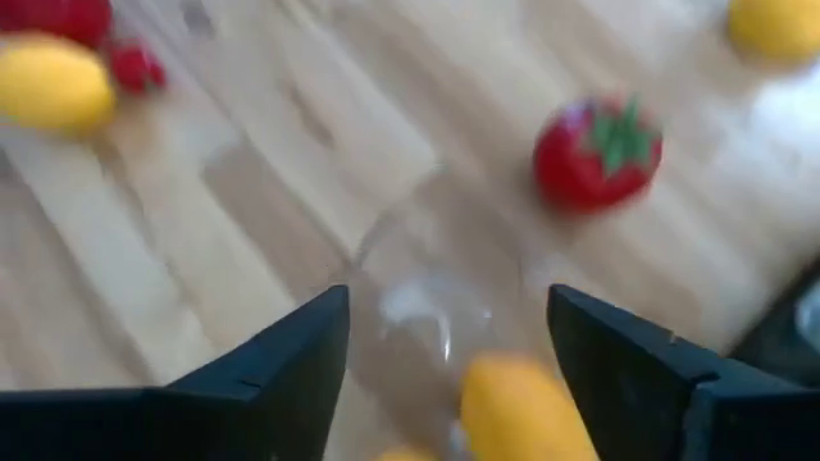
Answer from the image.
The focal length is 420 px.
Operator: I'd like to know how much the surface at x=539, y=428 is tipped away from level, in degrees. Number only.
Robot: 2
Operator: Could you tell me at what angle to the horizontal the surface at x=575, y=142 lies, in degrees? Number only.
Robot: 25
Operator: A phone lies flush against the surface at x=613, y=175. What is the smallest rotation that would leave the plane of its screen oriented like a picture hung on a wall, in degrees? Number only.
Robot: 56
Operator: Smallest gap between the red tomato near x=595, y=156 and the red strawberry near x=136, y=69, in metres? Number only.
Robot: 0.250
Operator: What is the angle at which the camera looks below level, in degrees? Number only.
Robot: 76
